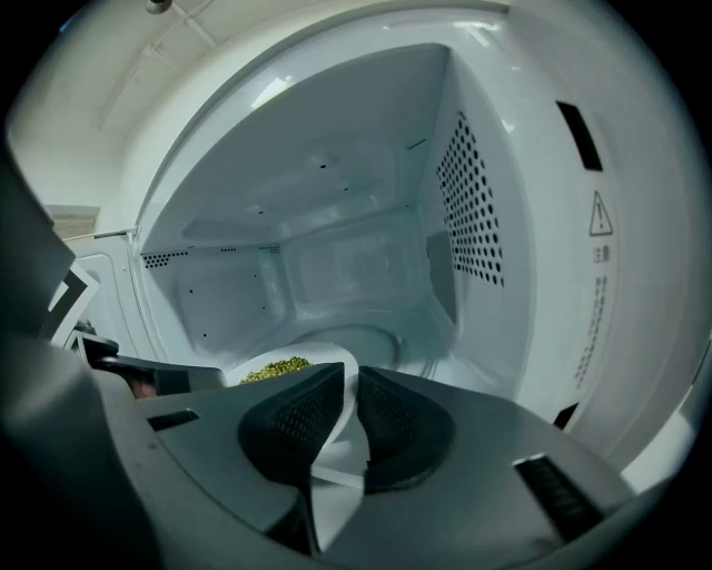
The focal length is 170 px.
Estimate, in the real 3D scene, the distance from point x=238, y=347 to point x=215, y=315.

~6.3 centimeters.

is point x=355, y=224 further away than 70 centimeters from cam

No.

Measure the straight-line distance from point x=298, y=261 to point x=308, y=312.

~11.4 centimeters.

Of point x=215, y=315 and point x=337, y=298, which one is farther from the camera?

Point x=337, y=298.

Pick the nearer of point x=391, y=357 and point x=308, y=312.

Point x=391, y=357.

